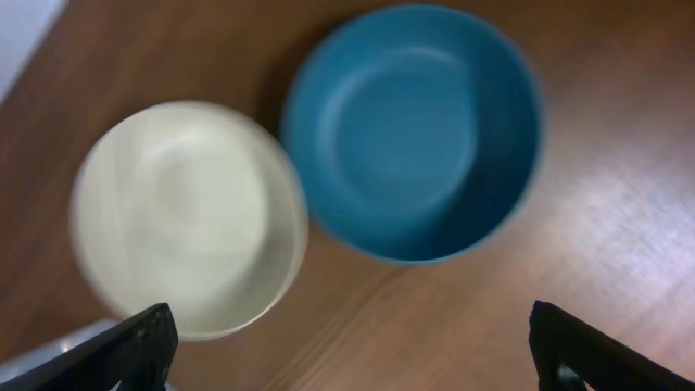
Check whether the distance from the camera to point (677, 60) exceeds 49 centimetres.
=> No
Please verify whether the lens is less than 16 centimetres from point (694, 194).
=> No
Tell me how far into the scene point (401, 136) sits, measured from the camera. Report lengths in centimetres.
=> Roughly 32.4 centimetres
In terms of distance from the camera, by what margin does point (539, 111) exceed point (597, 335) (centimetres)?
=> Roughly 20.4 centimetres
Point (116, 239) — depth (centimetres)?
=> Roughly 33.1 centimetres
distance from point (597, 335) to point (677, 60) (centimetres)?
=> Roughly 35.7 centimetres
